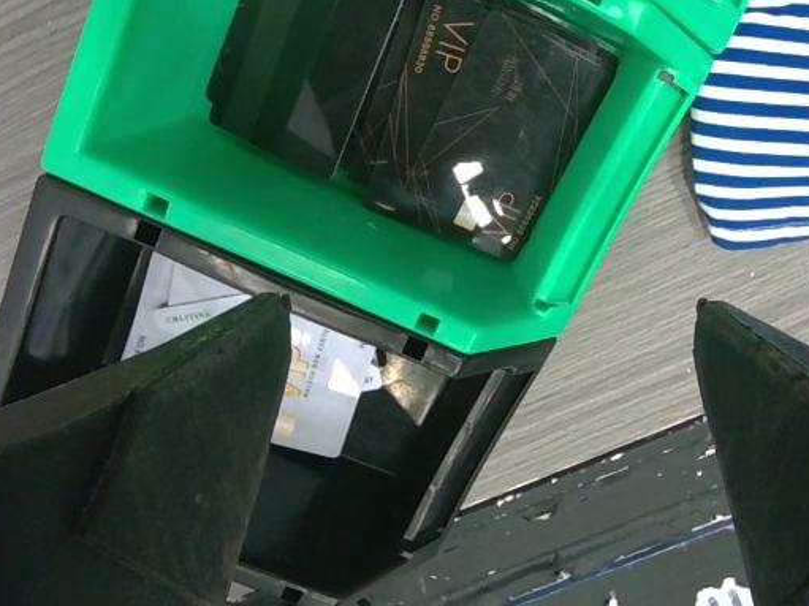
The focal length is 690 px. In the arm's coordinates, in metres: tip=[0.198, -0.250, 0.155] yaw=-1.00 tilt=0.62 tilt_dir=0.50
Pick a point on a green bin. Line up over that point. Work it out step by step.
Green bin: at (135, 146)
Where the gripper would land: (479, 198)
Gap right in the image ≈ -0.110 m
Gap up in the image ≈ 0.025 m
Image right, in the arm's axes = (cos(yaw), sin(yaw)) = (cos(-1.00), sin(-1.00)) = (0.540, -0.841)
Image up, in the arm's axes = (-sin(yaw), cos(yaw)) = (0.841, 0.540)
Move = gap right × image right + gap up × image up = -0.110 × (0.540, -0.841) + 0.025 × (0.841, 0.540) = (-0.038, 0.106) m
Goal = tip + move = (0.198, -0.250) + (-0.038, 0.106) = (0.160, -0.144) m
Distance to move = √((-0.038)² + 0.106²) = 0.113 m
Lined up before moving (within 0.02 m)? 0.113 ≥ 0.02, so no
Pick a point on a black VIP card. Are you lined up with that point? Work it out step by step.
Black VIP card: at (448, 19)
Where the gripper would land: (479, 198)
Gap right in the image ≈ -0.011 m
Gap up in the image ≈ 0.066 m
Image right, in the arm's axes = (cos(yaw), sin(yaw)) = (cos(-1.00), sin(-1.00)) = (0.540, -0.841)
Image up, in the arm's axes = (-sin(yaw), cos(yaw)) = (0.841, 0.540)
Move = gap right × image right + gap up × image up = -0.011 × (0.540, -0.841) + 0.066 × (0.841, 0.540) = (0.050, 0.045) m
Goal = tip + move = (0.198, -0.250) + (0.050, 0.045) = (0.248, -0.205) m
Distance to move = √(0.050² + 0.045²) = 0.067 m
Lined up (within 0.02 m)? 0.067 ≥ 0.02, so no
